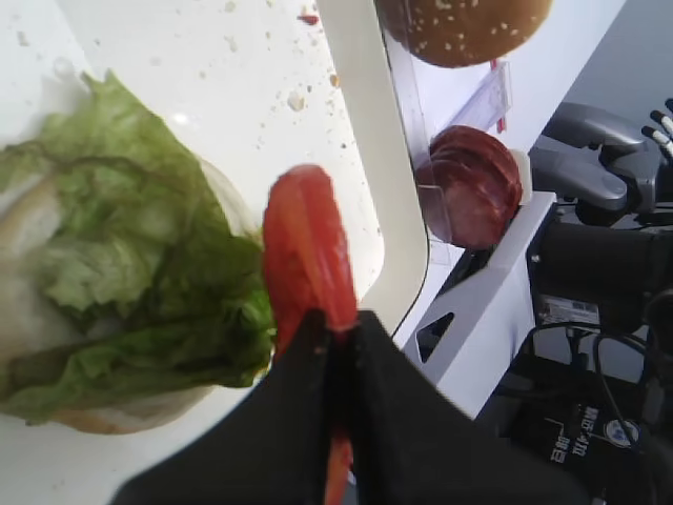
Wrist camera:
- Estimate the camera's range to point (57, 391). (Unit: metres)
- 0.126m
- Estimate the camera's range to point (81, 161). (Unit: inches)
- 5.4in
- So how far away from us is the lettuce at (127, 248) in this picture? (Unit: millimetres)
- 135mm
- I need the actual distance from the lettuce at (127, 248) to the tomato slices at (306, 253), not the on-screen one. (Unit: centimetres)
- 5.2cm
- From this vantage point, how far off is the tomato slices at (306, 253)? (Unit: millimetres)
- 113mm
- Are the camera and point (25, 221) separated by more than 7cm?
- Yes
